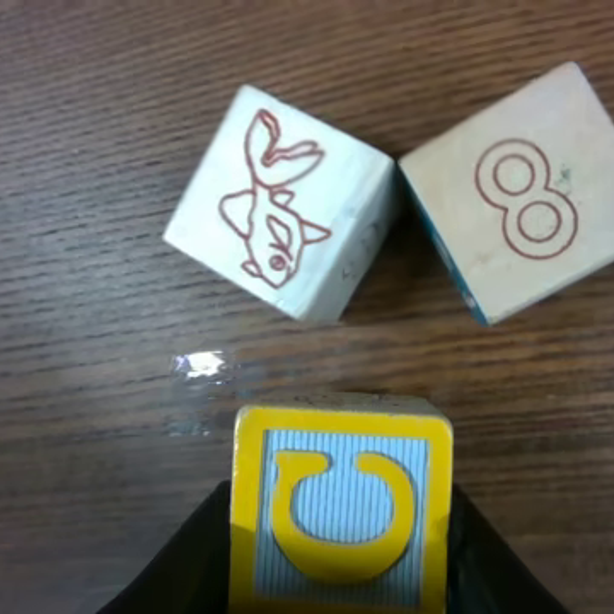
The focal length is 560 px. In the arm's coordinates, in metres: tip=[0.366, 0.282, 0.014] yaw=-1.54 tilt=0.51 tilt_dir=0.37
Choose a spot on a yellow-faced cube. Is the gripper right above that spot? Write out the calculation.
Yellow-faced cube: pixel (341, 454)
Spot straight below the gripper: (337, 508)
Offset right in the picture ≈ 0.004 m
Offset up in the picture ≈ 0.015 m
Picture right, in the arm's axes = (cos(yaw), sin(yaw)) = (cos(-1.54), sin(-1.54)) = (0.031, -1.000)
Picture up, in the arm's axes = (-sin(yaw), cos(yaw)) = (1.000, 0.031)
Move = offset right × picture right + offset up × picture up = 0.004 × (0.031, -1.000) + 0.015 × (1.000, 0.031) = (0.015, -0.004) m
New position = tip + move = (0.366, 0.282) + (0.015, -0.004) = (0.381, 0.278) m
Distance to move = √(0.015² + (-0.004)²) = 0.016 m
Lined up (within 0.02 m)? 0.016 < 0.02, so yes
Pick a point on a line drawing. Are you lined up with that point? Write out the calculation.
Line drawing: pixel (260, 214)
Spot straight below the gripper: (337, 508)
Offset right in the picture ≈ -0.011 m
Offset up in the picture ≈ 0.049 m
Picture right, in the arm's axes = (cos(yaw), sin(yaw)) = (cos(-1.54), sin(-1.54)) = (0.031, -1.000)
Picture up, in the arm's axes = (-sin(yaw), cos(yaw)) = (1.000, 0.031)
Move = offset right × picture right + offset up × picture up = -0.011 × (0.031, -1.000) + 0.049 × (1.000, 0.031) = (0.049, 0.013) m
New position = tip + move = (0.366, 0.282) + (0.049, 0.013) = (0.415, 0.295) m
Distance to move = √(0.049² + 0.013²) = 0.051 m
Lined up (within 0.02 m)? 0.051 ≥ 0.02, so no
